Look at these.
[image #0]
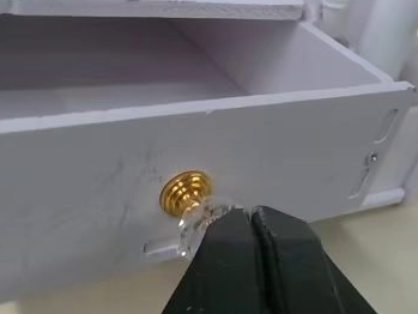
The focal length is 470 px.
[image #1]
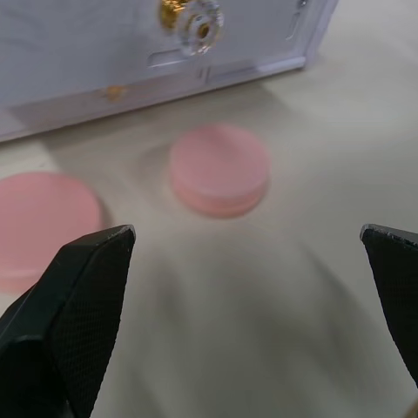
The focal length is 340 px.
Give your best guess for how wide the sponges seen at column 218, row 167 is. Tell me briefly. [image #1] Somewhere near 2.1 inches.
